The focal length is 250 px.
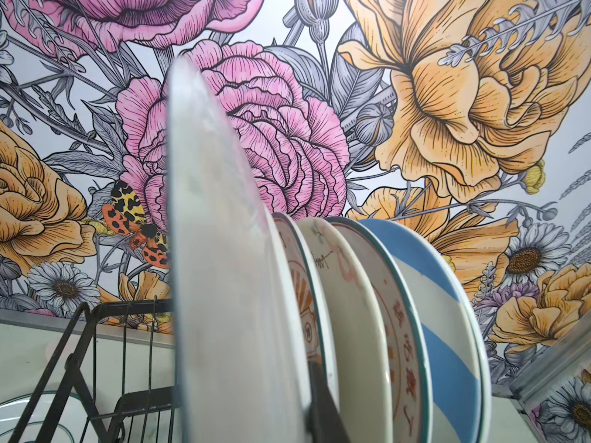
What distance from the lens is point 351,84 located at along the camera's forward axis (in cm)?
32.3

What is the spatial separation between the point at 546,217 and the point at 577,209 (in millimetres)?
42

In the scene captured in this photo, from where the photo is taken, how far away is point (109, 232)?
1.347ft

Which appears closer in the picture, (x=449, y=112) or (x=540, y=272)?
(x=449, y=112)

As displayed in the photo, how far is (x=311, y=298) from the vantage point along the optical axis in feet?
0.41

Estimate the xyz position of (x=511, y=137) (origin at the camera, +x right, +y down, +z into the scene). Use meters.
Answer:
(0.293, -0.106, 0.349)

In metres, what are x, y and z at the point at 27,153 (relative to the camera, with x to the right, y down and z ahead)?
(-0.385, -0.092, 0.355)

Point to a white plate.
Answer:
(220,230)

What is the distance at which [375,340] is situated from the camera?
0.386ft

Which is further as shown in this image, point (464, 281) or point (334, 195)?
point (464, 281)

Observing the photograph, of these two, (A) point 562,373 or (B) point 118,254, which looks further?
(A) point 562,373

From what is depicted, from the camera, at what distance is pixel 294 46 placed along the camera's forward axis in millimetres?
306

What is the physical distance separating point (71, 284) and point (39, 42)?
14.56 inches

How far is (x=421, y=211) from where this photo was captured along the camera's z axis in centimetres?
39.5

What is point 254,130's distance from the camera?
1.132 feet

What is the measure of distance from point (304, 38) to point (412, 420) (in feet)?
1.15

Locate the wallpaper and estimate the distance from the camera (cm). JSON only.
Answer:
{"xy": [462, 96], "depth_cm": 32.9}

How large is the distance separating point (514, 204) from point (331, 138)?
0.30 metres

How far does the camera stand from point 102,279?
1.491ft
